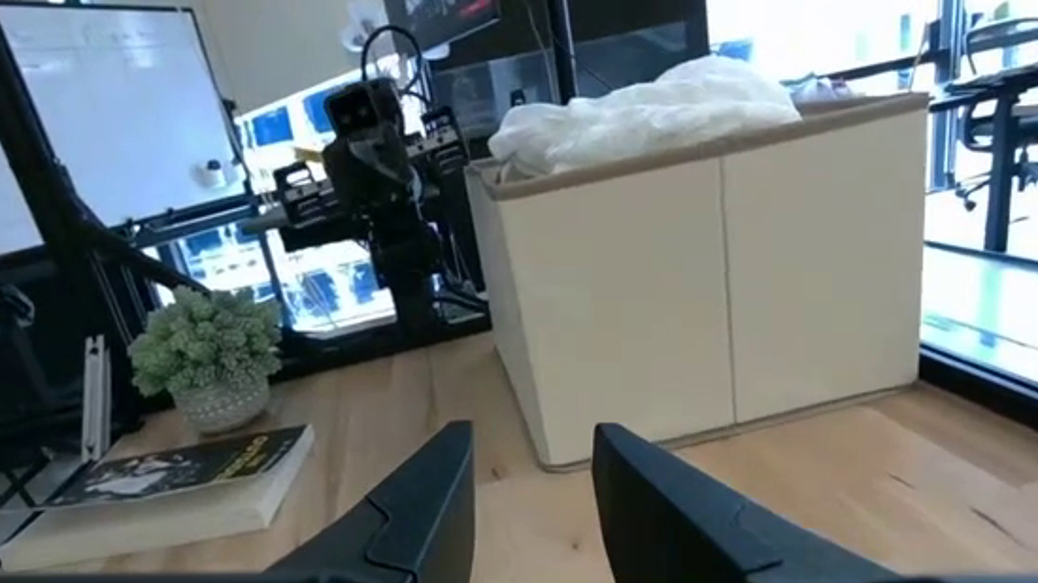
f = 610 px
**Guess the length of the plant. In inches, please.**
6

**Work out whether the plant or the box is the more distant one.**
plant

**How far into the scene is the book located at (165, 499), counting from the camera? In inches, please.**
19

